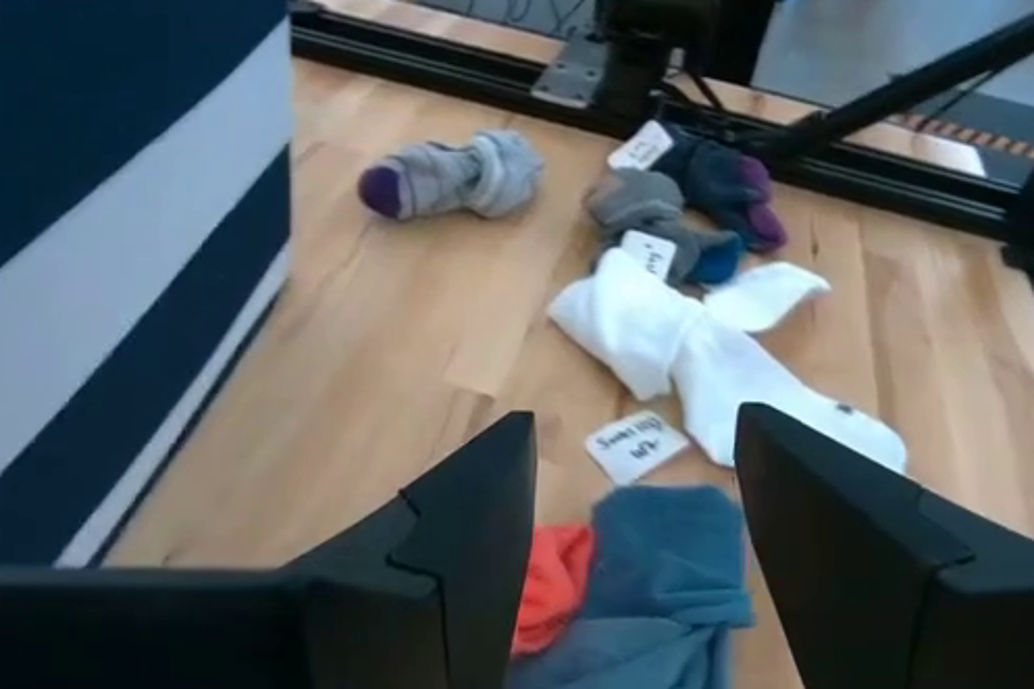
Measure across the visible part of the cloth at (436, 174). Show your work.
Physical size ≈ 12.7 cm
Edge pixels: (360, 176), (541, 172)
Apparent size = √((541 − 360)² + (176 − 172)²) = 181 px
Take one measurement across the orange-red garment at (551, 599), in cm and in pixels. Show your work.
Physical size ≈ 5.3 cm
Edge pixels: (542, 649), (566, 524)
Apparent size = √((566 − 542)² + (649 − 524)²) = 127 px
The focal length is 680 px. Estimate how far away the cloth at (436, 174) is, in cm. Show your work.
Depth = focal length × physical size / apparent size = 680 × 12.7 / 181 = 47.7 cm
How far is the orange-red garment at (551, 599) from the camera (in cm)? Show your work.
Depth = focal length × physical size / apparent size = 680 × 5.3 / 127 = 28.4 cm
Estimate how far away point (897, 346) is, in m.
0.461
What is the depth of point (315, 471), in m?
0.326
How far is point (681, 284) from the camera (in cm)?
47.1
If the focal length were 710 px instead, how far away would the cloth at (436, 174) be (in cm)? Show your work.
Depth = focal length × physical size / apparent size = 710 × 12.7 / 181 = 49.8 cm
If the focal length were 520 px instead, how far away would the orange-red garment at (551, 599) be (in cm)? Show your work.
Depth = focal length × physical size / apparent size = 520 × 5.3 / 127 = 21.7 cm
